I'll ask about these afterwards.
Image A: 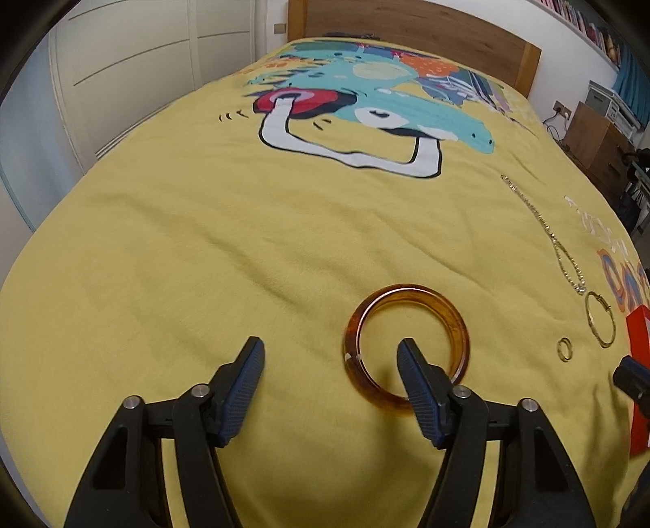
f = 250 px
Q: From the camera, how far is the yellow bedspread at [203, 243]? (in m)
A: Roughly 0.173 m
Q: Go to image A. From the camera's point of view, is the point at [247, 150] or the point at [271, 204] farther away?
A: The point at [247, 150]
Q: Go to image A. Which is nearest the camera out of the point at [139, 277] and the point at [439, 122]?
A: The point at [139, 277]
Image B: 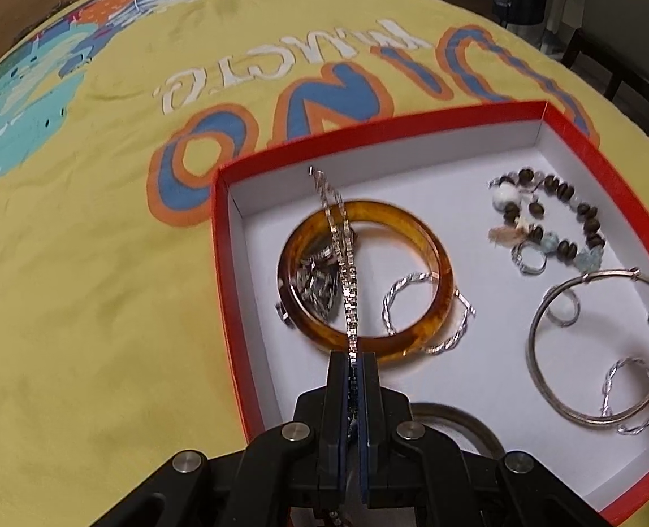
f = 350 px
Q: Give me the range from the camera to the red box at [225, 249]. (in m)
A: Roughly 0.147 m
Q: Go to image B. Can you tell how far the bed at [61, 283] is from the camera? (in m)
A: Roughly 0.178 m
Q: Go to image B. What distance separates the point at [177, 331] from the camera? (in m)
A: Roughly 0.152 m
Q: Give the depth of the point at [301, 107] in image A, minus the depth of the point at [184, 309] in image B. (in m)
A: 0.181 m
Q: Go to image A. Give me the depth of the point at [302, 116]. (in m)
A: Roughly 0.314 m
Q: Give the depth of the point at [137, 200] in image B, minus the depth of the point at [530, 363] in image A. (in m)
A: 0.075 m
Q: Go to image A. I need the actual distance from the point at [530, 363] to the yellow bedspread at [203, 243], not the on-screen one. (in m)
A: Roughly 0.262 m
